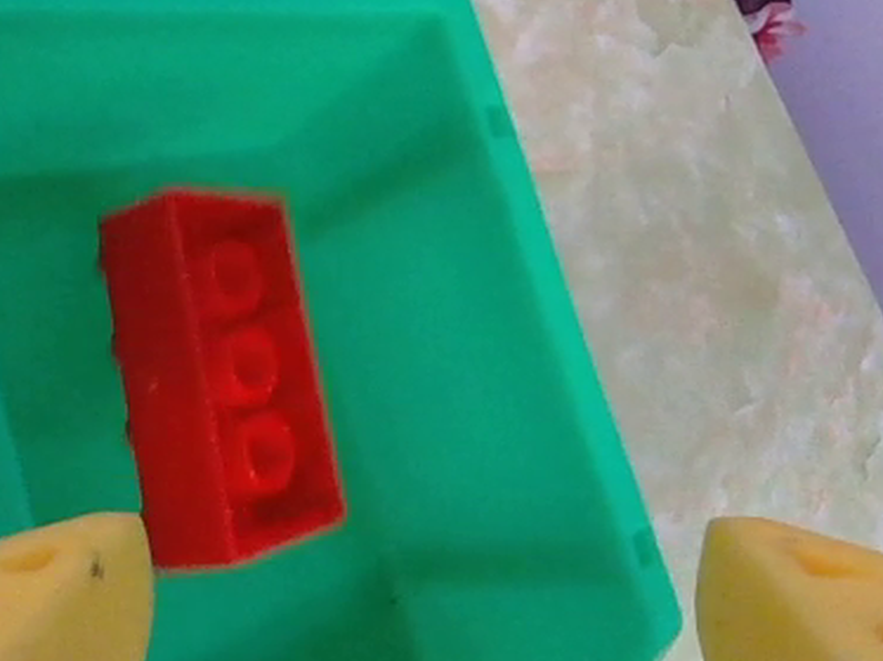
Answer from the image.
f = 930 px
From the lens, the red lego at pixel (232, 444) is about 18.1 cm away.
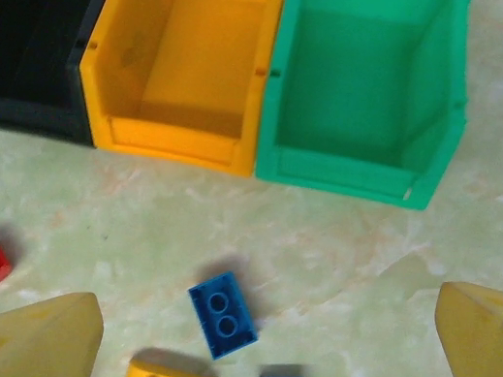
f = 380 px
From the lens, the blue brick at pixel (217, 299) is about 25.7 cm away.
